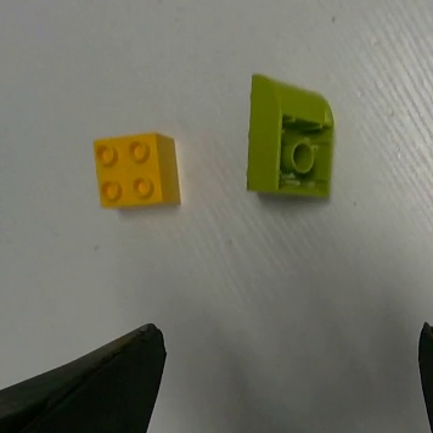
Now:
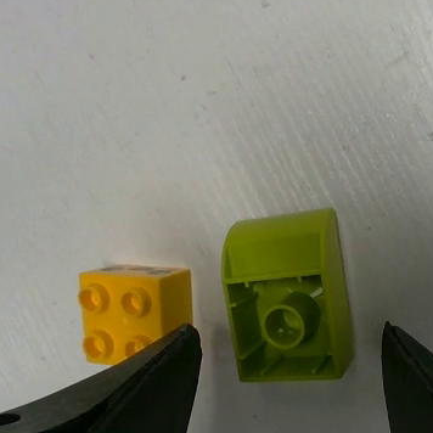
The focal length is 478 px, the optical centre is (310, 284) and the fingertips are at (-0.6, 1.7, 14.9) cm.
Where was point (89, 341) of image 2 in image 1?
[103, 188]
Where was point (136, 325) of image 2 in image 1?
[139, 170]
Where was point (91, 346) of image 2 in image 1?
[105, 193]
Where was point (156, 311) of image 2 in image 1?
[154, 158]
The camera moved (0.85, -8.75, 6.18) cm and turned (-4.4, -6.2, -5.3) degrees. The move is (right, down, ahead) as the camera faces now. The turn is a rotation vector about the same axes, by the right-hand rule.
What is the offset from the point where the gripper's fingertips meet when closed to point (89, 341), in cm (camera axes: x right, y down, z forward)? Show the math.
Match in image 1: (103, 188)
Lens distortion: small
Without the rotation = (103, 188) rotated by (4.4, 6.2, 5.3) degrees = (170, 138)
Disparity in y = 138 − 341 = -203 px
Pixels from centre = 138 − 284 = -146 px
Depth = (focal length × move down − pixels from centre × move ahead) / disparity = (478 × (-8.75) − (-146) × 6.18) / (-203) = (-4182.5 − (-902.28)) / (-203) = -3280.22 / (-203) = 16.2 cm
Right of the camera = (x − centre x) × depth / focal length = (89 − 310) × 16.2 / 478 = -7.5 cm
Down from the camera = (y − centre y) × depth / focal length = (341 − 284) × 16.2 / 478 = 1.9 cm
Offset = (right, down, depth) − fingertips = (-7.5, 1.9, 16.2) − (-0.6, 1.7, 14.9) = (-6.9, 0.2, 1.3) cm
Between the fingers? no
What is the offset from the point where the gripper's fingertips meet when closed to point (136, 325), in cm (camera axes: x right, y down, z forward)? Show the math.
Match in image 1: (139, 170)
Lens distortion: small
Without the rotation = (139, 170) rotated by (4.4, 6.2, 5.3) degrees = (205, 122)
Disparity in y = 122 − 325 = -203 px
Pixels from centre = 122 − 284 = -162 px
Depth = (focal length × move down − pixels from centre × move ahead) / disparity = (478 × (-8.75) − (-162) × 6.18) / (-203) = (-4182.5 − (-1001.16)) / (-203) = -3181.34 / (-203) = 15.7 cm
Right of the camera = (x − centre x) × depth / focal length = (136 − 310) × 15.7 / 478 = -5.7 cm
Down from the camera = (y − centre y) × depth / focal length = (325 − 284) × 15.7 / 478 = 1.3 cm
Offset = (right, down, depth) − fingertips = (-5.7, 1.3, 15.7) − (-0.6, 1.7, 14.9) = (-5.1, -0.4, 0.8) cm
Between the fingers? no
